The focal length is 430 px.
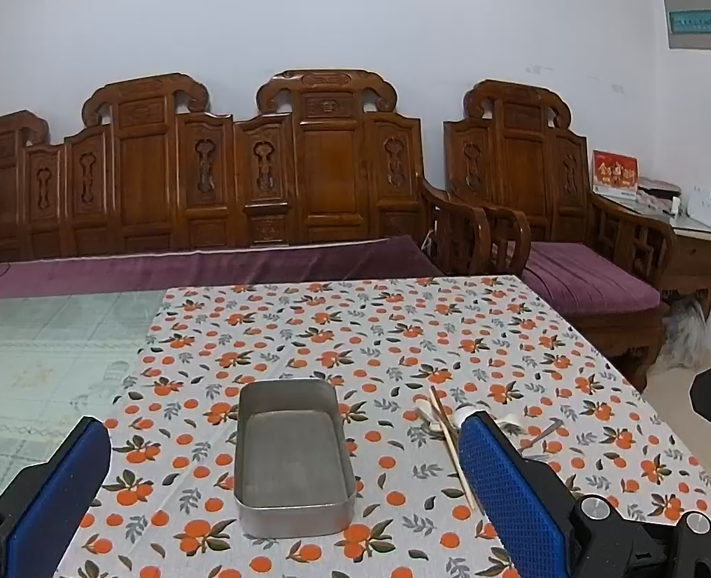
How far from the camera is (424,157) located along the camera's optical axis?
165.1cm

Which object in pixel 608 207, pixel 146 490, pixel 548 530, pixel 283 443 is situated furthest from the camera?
pixel 608 207

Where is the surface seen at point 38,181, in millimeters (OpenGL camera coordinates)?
(-1271, 456, -1370)

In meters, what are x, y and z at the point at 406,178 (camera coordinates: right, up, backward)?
(0.203, 0.416, -1.594)

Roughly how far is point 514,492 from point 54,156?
6.140ft

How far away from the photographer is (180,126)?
1437 mm

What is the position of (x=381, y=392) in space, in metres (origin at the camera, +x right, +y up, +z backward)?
(0.040, -0.151, -0.622)

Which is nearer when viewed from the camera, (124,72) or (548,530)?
(548,530)

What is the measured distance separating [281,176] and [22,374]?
1149 millimetres

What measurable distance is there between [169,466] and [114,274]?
3.429 feet

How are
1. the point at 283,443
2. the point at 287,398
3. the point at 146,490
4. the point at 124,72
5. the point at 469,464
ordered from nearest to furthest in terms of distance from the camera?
1. the point at 469,464
2. the point at 146,490
3. the point at 283,443
4. the point at 287,398
5. the point at 124,72

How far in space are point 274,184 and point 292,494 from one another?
1271 mm

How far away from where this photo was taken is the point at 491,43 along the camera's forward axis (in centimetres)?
151.5

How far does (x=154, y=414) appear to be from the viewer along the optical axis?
0.54 meters

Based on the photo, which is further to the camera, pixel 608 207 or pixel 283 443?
pixel 608 207

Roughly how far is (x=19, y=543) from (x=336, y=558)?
1.263 ft

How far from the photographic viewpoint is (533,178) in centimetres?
166.6

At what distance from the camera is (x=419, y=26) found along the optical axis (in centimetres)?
146.3

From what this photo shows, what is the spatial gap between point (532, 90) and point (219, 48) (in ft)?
4.17

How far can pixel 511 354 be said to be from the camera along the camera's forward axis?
0.72 m

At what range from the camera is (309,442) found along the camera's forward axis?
51.6 cm

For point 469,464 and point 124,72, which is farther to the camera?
point 124,72

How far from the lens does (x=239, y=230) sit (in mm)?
1529
